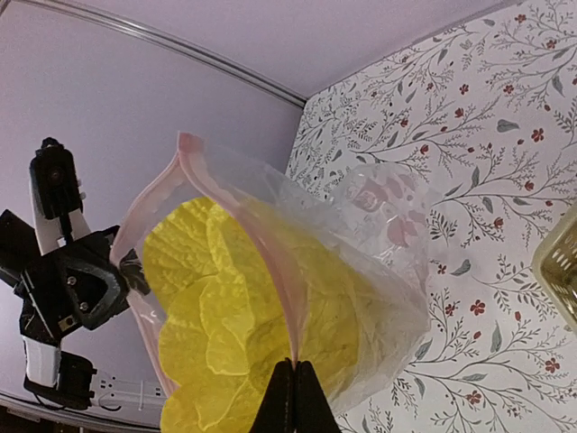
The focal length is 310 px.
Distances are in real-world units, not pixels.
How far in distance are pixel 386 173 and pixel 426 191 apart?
8.4 centimetres

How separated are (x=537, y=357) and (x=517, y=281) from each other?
79 mm

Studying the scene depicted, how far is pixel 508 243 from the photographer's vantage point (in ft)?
0.863

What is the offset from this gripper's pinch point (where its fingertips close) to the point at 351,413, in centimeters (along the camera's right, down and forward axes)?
(8.5, 22.6, 27.2)

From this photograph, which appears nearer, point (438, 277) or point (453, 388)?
point (453, 388)

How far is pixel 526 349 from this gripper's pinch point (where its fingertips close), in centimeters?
26.1

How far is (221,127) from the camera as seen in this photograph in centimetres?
77.0

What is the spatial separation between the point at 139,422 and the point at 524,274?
90.7 cm

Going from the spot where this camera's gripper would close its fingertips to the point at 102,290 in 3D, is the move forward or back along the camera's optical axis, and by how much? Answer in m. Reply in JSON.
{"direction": "forward", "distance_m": 0.106}

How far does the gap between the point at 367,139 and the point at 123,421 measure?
0.911m

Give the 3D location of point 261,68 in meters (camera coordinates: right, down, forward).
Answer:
(-0.074, -0.393, 0.759)

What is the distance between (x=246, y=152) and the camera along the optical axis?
0.804 m

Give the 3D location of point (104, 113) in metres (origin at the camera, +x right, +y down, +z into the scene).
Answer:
(-0.449, -0.246, 0.624)

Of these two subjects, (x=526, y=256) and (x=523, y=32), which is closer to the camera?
(x=526, y=256)

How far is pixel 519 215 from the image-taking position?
10.20 inches

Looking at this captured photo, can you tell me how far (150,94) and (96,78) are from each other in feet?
0.496

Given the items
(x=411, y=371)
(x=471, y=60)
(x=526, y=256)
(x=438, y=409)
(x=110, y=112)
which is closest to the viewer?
(x=526, y=256)

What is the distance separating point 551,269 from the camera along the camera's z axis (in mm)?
175

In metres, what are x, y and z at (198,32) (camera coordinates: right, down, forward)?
(-0.224, -0.450, 0.644)

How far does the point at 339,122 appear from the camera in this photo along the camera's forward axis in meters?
0.634

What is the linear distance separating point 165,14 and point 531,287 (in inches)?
33.26

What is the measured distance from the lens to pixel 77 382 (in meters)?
0.396

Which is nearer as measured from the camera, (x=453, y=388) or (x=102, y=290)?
(x=102, y=290)

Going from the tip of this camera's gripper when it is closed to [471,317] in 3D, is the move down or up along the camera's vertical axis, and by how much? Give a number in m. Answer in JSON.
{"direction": "down", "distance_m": 0.056}

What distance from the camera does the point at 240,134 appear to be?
0.796 metres

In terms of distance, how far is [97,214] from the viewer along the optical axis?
2.042 ft

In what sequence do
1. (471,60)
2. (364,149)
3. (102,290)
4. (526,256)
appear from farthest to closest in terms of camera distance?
(364,149), (471,60), (526,256), (102,290)
